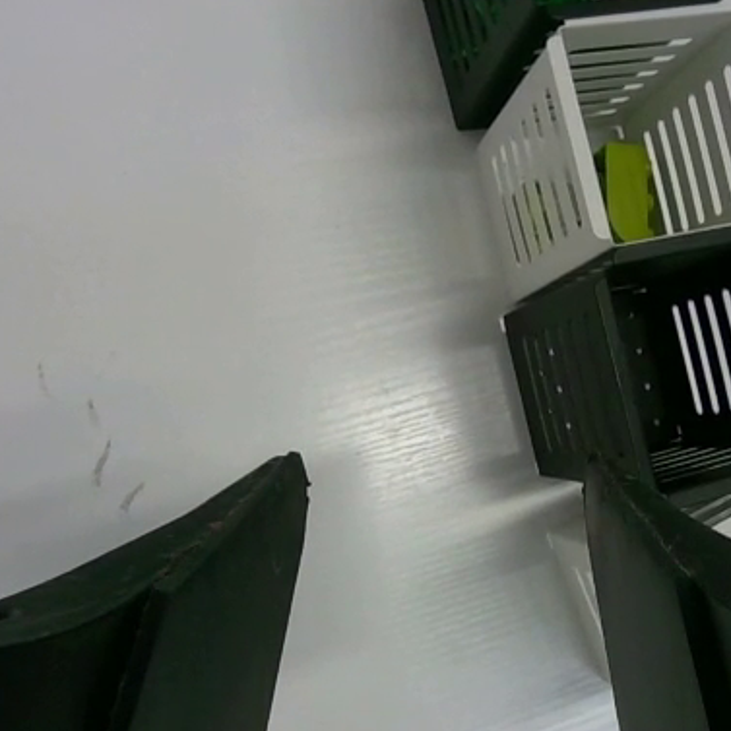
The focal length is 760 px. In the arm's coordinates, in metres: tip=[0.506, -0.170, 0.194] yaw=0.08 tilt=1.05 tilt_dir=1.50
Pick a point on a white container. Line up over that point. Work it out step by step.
White container: at (673, 86)
Where the gripper would land: (348, 489)
Error right in the image ≈ 0.125 m
Error up in the image ≈ 0.166 m
Image right, in the arm's axes = (cos(yaw), sin(yaw)) = (cos(0.08), sin(0.08)) = (0.997, 0.080)
Image up, in the arm's axes = (-sin(yaw), cos(yaw)) = (-0.080, 0.997)
Move = error right * image right + error up * image up = 0.125 * (0.997, 0.080) + 0.166 * (-0.080, 0.997) = (0.111, 0.176) m
New position = tip + move = (0.506, -0.170) + (0.111, 0.176) = (0.617, 0.006) m
Distance to move = sqrt(0.111^2 + 0.176^2) = 0.208 m
Lined up before moving (within 0.02 m)? 0.208 >= 0.02, so no
